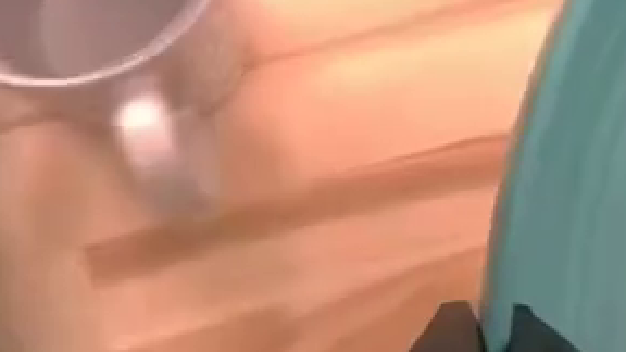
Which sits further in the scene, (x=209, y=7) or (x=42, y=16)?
(x=42, y=16)

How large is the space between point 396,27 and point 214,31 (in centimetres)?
9.8

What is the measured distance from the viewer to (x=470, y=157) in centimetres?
29.3

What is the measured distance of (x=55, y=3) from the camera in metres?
0.31

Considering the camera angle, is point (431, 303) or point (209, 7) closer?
point (209, 7)

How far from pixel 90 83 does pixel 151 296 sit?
0.355 feet

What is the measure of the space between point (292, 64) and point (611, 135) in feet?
0.65

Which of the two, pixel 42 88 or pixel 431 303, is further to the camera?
pixel 431 303

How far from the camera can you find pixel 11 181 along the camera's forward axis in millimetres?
305

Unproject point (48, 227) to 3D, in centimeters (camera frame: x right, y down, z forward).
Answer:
(-10.4, 2.1, 30.2)

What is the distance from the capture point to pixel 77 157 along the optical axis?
305 mm

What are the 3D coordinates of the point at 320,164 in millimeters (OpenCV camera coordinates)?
(4, -5, 297)

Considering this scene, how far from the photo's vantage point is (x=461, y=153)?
29.3 centimetres

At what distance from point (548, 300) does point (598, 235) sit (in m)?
0.02

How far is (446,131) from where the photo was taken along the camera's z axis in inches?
11.62

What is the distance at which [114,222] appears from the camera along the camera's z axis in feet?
0.98

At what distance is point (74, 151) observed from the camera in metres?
0.31

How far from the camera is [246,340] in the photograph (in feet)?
0.95

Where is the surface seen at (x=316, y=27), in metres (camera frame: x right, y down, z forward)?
(0.003, -0.063, 0.307)

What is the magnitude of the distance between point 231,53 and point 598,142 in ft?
0.59
